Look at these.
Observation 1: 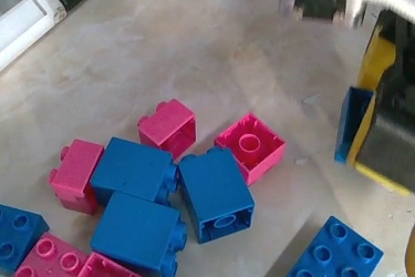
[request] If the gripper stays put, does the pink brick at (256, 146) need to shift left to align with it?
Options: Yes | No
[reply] Yes
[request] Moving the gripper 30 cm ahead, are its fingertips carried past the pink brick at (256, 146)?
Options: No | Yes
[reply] Yes
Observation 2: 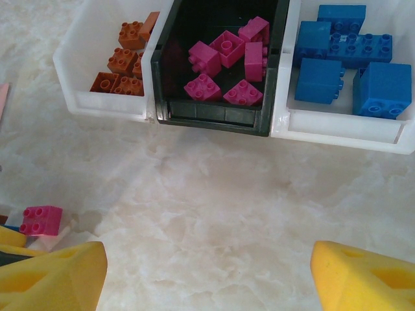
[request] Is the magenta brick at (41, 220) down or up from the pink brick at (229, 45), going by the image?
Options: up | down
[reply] down
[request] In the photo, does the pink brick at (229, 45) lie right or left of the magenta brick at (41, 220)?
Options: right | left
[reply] right
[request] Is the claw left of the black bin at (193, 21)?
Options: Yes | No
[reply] No
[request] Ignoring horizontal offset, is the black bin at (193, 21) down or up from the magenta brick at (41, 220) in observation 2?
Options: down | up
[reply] up
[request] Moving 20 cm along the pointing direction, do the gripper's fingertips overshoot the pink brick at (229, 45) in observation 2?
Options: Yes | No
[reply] No
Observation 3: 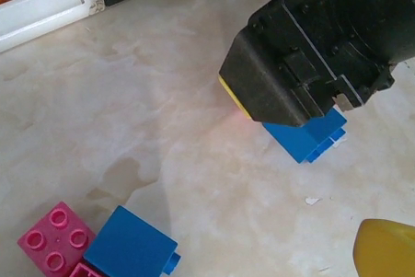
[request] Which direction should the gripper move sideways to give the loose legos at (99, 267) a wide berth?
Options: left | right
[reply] right
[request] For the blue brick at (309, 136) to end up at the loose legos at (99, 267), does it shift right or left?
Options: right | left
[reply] left
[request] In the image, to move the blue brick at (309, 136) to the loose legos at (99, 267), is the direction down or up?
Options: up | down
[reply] down
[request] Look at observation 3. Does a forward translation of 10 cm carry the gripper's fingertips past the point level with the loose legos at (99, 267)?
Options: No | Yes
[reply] Yes
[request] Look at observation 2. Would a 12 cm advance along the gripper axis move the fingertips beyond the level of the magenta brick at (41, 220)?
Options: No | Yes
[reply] No
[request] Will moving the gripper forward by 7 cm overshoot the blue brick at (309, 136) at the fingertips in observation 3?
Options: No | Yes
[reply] No
